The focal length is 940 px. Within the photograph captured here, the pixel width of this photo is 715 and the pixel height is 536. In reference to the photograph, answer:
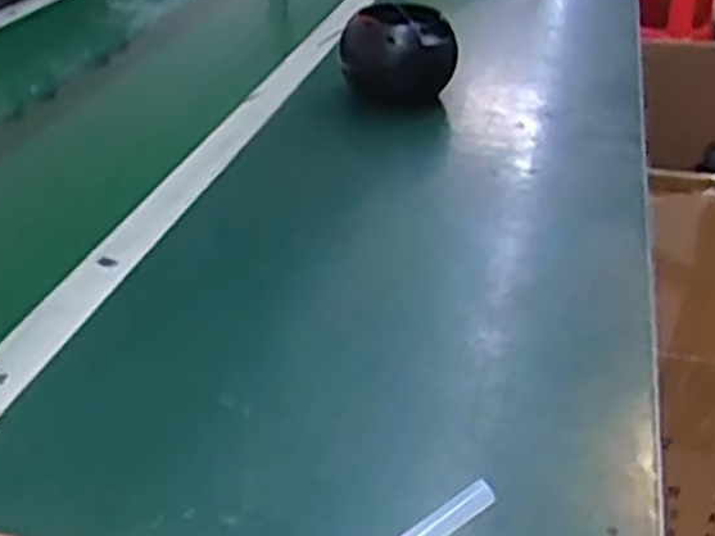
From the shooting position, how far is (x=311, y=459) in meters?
0.547

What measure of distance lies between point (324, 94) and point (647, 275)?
44.7cm

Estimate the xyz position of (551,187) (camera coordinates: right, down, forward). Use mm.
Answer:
(194, -80, 934)

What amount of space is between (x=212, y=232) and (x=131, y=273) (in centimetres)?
9.1

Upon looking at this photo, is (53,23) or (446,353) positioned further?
(53,23)

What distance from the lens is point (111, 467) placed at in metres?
0.547

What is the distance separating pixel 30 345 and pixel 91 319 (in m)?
0.045

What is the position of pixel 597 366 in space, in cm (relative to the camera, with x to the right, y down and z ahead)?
(15.9, 6.5, 61.3)

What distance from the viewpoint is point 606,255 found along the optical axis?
762 millimetres

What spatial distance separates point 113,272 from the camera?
724 mm

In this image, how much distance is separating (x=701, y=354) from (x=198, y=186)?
0.626m

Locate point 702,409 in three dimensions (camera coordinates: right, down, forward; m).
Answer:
(0.424, 0.174, 1.135)

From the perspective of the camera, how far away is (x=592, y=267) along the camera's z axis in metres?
0.750

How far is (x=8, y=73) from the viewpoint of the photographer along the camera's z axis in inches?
53.14

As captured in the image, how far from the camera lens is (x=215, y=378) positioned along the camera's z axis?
24.70 inches

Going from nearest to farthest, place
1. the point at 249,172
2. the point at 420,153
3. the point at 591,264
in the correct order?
the point at 591,264, the point at 249,172, the point at 420,153

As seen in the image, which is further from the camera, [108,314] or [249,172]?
[249,172]

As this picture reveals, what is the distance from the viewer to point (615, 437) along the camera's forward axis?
566 millimetres

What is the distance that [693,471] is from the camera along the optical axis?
3.877ft

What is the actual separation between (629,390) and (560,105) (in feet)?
1.848

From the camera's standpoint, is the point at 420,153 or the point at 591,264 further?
the point at 420,153

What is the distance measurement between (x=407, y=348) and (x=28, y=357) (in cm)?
25.8

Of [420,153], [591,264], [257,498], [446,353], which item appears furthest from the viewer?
[420,153]
